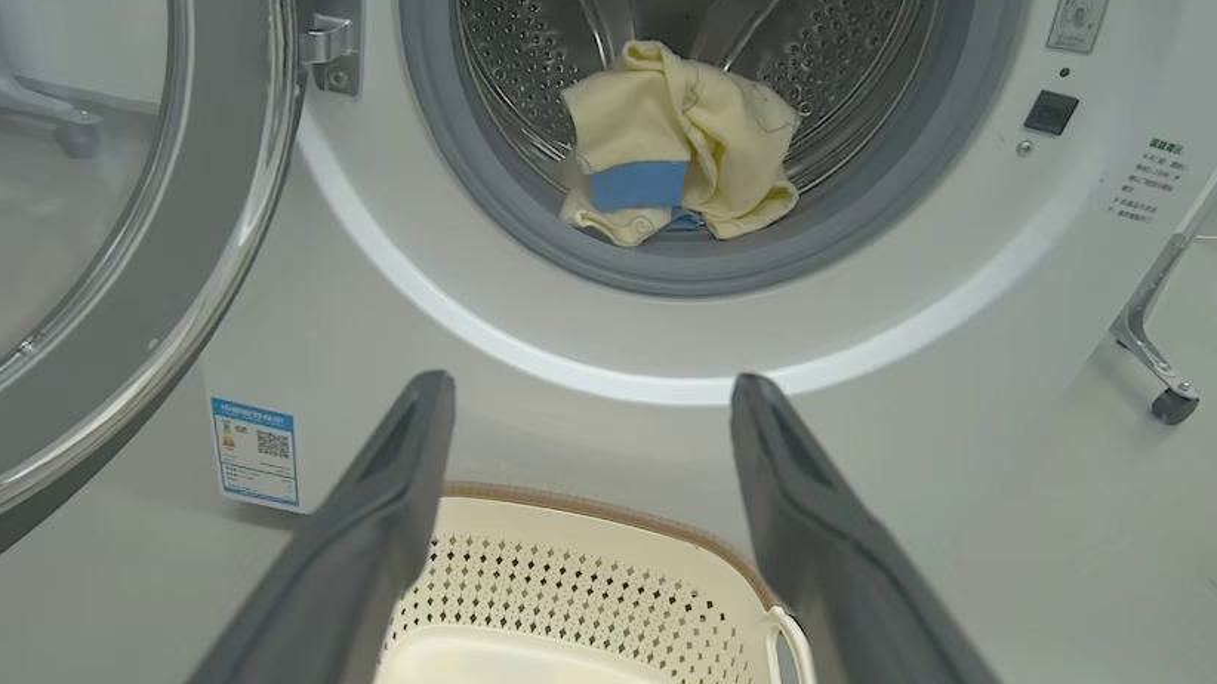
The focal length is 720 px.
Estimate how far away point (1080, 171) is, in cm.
40.3
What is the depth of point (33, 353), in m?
0.287
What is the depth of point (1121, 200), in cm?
39.9
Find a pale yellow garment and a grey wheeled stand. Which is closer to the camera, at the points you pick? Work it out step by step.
Pale yellow garment: at (658, 110), depth: about 48.6 cm
Grey wheeled stand: at (1171, 410), depth: about 110.0 cm
Compare the depths: 48.6 < 110.0
Closer: pale yellow garment
